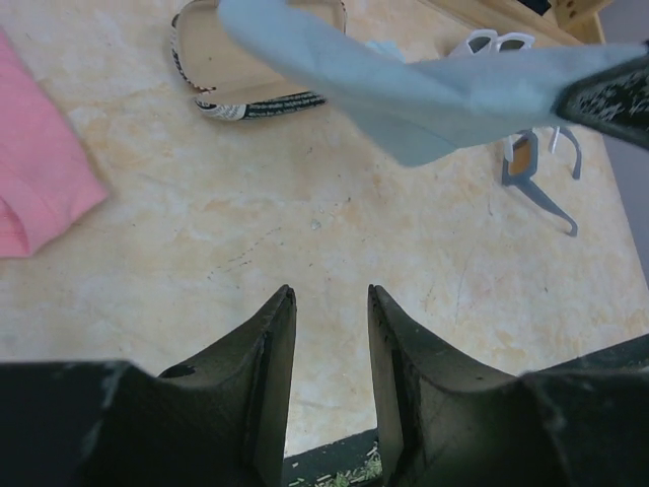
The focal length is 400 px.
[request] I'd like to know how much farther the surface at (503, 186) is than the surface at (361, 340) from where the camera is. [mm]
[reply] 156 millimetres.
[request] Please tell me the depth of the surface at (222, 41) as seen from the camera. [mm]
[reply] 301 millimetres.
[request] how far apart the surface at (503, 186) and the surface at (364, 375)
[mm]
[reply] 300 millimetres.
[request] Not the pixel distance, the real one: how far is the surface at (222, 41) from the surface at (361, 340), in mm?
[reply] 258 millimetres.
